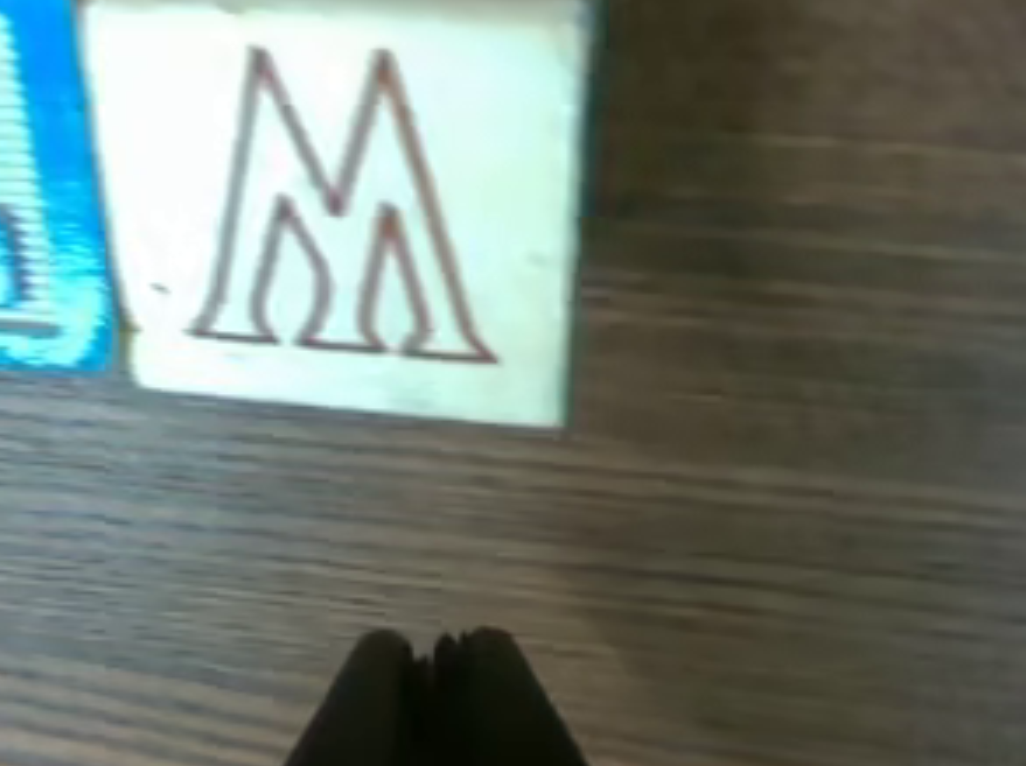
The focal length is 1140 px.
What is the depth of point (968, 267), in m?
0.097
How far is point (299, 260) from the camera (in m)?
0.072
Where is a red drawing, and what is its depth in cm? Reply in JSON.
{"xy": [407, 246], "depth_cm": 7.1}
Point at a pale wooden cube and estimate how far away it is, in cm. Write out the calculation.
Pixel: (337, 57)
Edge pixels: (98, 146), (577, 172)
Size in pixels = √((577 − 98)² + (172 − 146)²) = 480 px
True size ≈ 3.0 cm
Distance from the camera = focal length × true size / size in pixels = 1140 × 3.0 / 480 = 7.1 cm
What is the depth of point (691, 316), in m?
0.103
